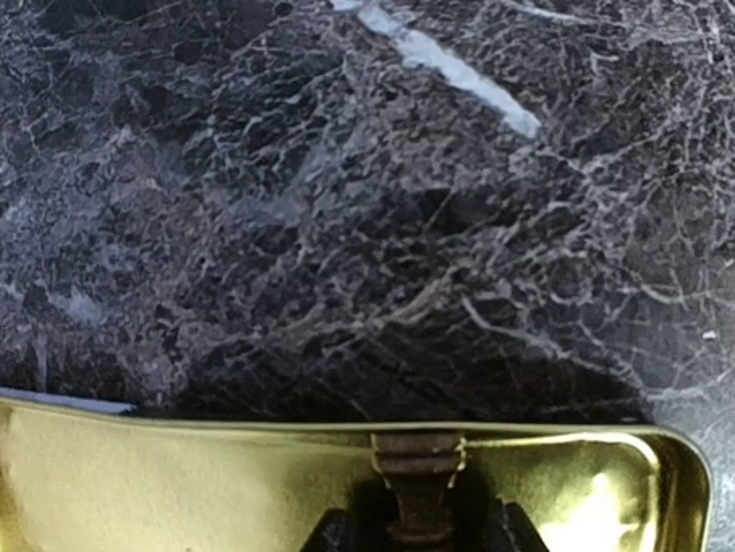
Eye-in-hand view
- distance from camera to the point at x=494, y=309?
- 9.9 centimetres.
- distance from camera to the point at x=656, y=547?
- 9.5 centimetres.
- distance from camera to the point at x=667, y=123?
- 9.3 centimetres.
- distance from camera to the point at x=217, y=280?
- 10.6 centimetres.
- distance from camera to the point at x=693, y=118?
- 9.3 centimetres.
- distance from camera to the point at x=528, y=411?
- 9.9 centimetres.
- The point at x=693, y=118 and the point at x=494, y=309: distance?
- 5.5 centimetres.
